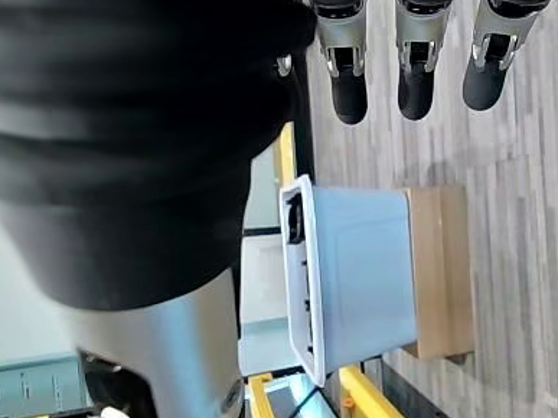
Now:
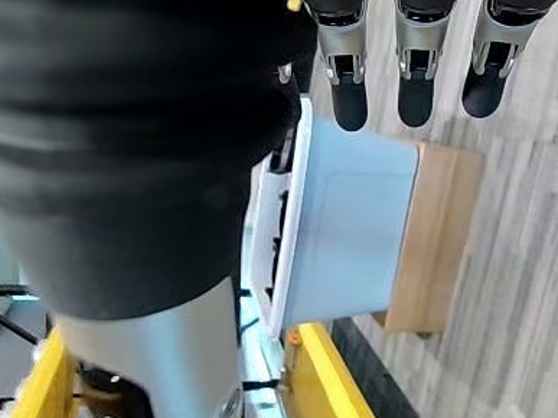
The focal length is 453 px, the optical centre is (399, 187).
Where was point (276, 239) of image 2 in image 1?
[306, 302]
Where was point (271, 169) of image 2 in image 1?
[291, 240]
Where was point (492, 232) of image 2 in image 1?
[487, 248]
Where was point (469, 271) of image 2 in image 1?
[479, 288]
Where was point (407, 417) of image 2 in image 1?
out of view
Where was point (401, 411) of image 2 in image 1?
out of view
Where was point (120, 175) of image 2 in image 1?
on the gripper
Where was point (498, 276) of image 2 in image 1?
[501, 283]
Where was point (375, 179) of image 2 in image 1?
[376, 227]
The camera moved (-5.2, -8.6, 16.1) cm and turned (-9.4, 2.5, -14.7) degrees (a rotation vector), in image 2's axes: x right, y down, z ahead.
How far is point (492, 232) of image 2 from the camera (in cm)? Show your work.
In image 1: (487, 248)
Lens distortion: small
Corrected for the turn = (487, 248) rotated by (9.4, -2.5, 14.7) degrees = (457, 191)
Shift in y = 191 - 232 = -41 px
Pixels from centre = 191 - 187 = 4 px
Depth = (focal length * move down - pixels from centre * move ahead) / shift = (453 * (-8.6) - 4 * 16.1) / (-41) = (-3895.8 - 64.4) / (-41) = -3960.2 / (-41) = 96.6 cm
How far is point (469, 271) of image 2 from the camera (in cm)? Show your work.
In image 1: (479, 288)
Lens distortion: small
Corrected for the turn = (479, 288) rotated by (9.4, -2.5, 14.7) degrees = (439, 226)
Shift in y = 226 - 271 = -45 px
Pixels from centre = 226 - 187 = 39 px
Depth = (focal length * move down - pixels from centre * move ahead) / shift = (453 * (-8.6) - 39 * 16.1) / (-45) = (-3895.8 - 627.9) / (-45) = -4523.7 / (-45) = 100.5 cm
